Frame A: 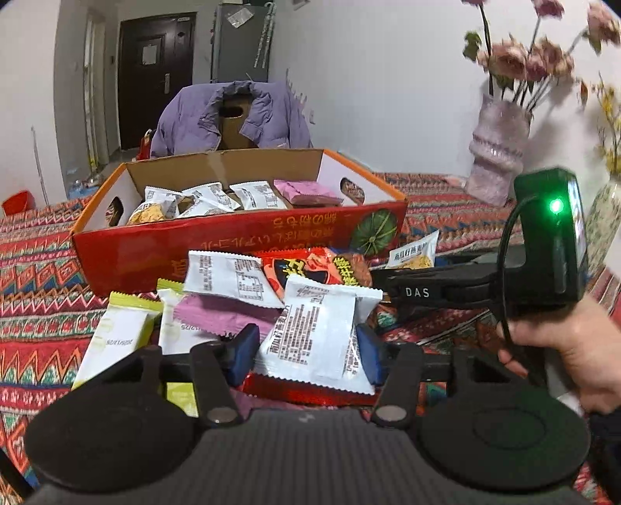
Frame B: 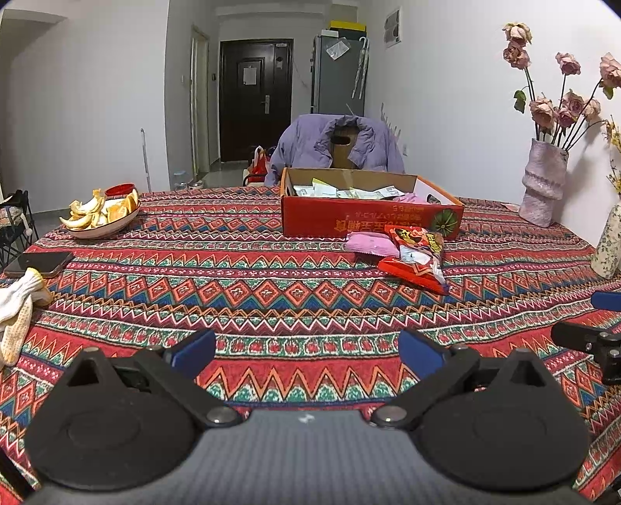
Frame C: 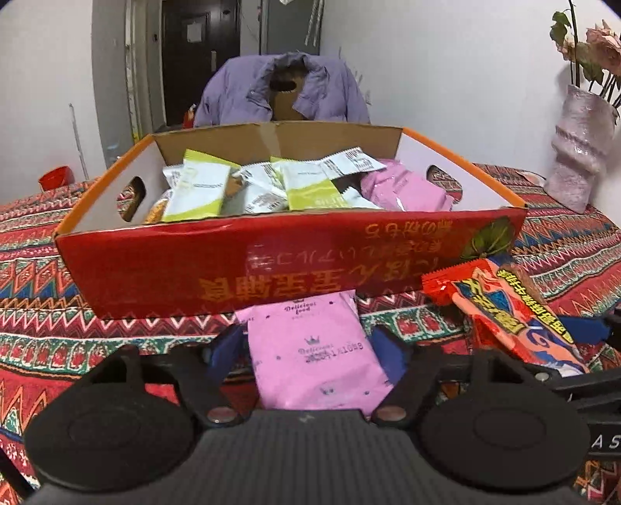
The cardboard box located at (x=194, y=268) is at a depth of 0.15 m.
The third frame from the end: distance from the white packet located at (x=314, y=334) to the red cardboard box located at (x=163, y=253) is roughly 0.15 m
